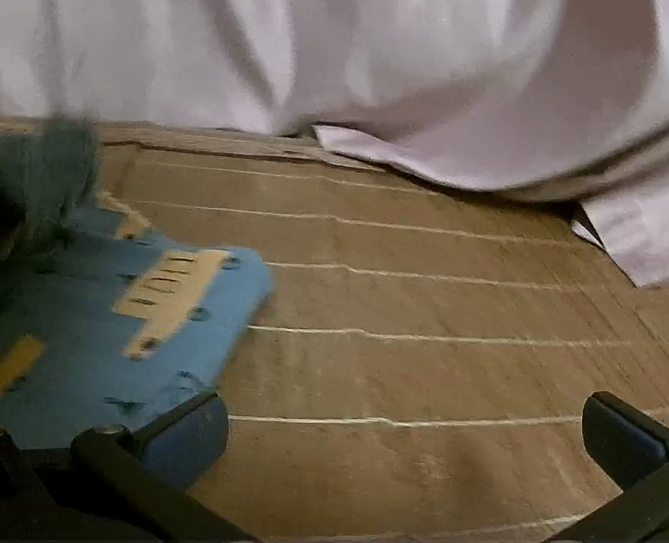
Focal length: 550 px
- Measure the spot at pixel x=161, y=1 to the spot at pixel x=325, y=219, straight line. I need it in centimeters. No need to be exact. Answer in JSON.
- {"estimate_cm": 26}
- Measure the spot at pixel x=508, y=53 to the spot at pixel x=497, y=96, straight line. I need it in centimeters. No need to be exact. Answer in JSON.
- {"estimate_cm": 4}
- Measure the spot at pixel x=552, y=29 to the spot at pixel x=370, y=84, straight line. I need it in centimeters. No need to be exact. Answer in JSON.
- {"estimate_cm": 16}
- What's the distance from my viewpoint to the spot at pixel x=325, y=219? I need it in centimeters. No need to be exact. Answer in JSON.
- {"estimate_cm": 39}
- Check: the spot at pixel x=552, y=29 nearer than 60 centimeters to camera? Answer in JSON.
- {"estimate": true}
